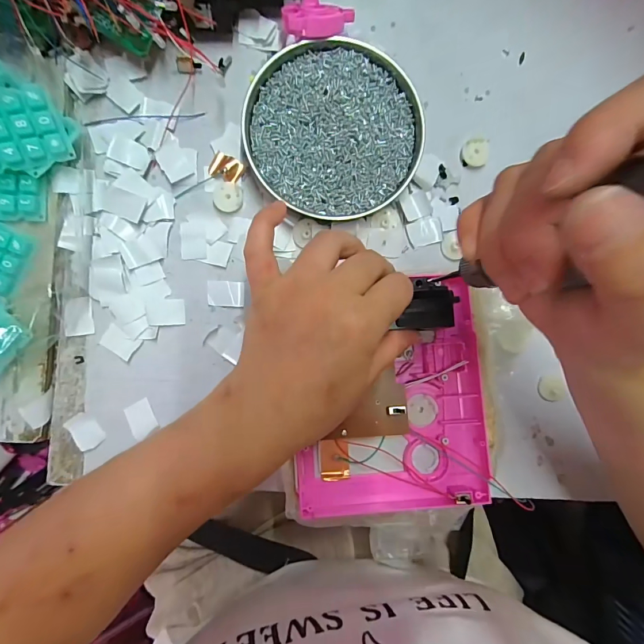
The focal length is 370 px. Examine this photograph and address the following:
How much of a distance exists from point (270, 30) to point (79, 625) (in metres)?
0.423

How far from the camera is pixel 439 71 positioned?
1.031ft

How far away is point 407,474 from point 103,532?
189 millimetres

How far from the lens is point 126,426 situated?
0.951 feet

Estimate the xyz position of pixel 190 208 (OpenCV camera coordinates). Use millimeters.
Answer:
(-106, -91, 295)

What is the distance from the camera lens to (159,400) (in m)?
0.290

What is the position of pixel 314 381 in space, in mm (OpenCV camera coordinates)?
(-4, 30, 185)

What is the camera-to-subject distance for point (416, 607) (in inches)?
8.10

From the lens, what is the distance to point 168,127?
287 millimetres

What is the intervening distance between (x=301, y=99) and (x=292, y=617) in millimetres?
350

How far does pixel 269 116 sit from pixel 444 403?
0.257 meters

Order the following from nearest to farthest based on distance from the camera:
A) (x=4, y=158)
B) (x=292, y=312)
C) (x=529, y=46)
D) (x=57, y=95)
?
(x=292, y=312)
(x=4, y=158)
(x=57, y=95)
(x=529, y=46)

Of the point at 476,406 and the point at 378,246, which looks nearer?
the point at 476,406

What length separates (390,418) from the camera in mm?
258

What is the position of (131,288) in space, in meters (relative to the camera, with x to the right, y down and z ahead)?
(-0.149, -0.026, 0.289)

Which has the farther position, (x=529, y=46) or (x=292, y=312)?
(x=529, y=46)

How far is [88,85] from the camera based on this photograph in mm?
283

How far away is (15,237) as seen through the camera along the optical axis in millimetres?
271

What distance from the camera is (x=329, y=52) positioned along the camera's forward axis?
0.928 feet

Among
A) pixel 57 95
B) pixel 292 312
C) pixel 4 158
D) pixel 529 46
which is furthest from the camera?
pixel 529 46

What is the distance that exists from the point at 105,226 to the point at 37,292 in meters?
0.071

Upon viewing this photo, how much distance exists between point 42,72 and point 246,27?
0.523 feet

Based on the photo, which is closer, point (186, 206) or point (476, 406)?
point (476, 406)
